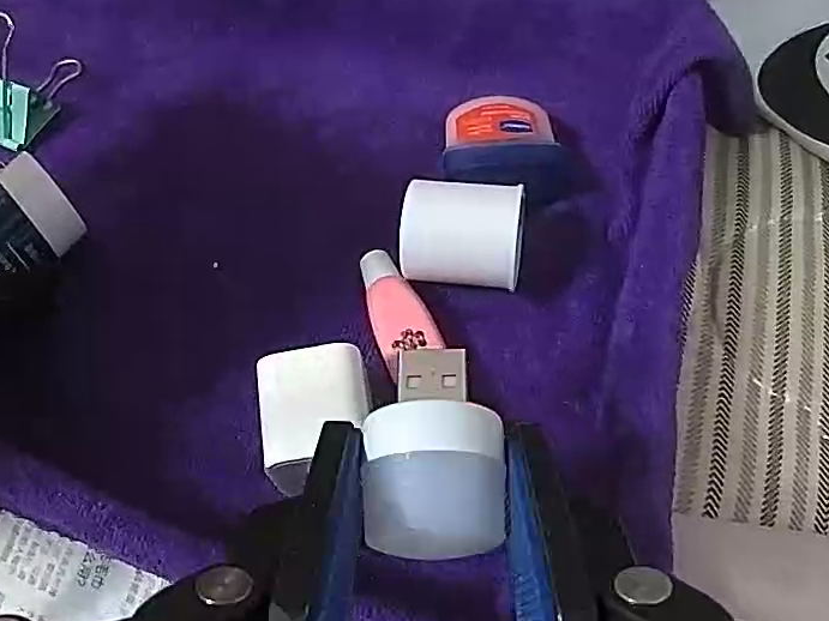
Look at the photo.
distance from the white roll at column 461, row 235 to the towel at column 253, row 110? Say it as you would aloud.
four inches
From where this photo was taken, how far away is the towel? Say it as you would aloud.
ten inches
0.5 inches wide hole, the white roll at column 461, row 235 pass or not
no
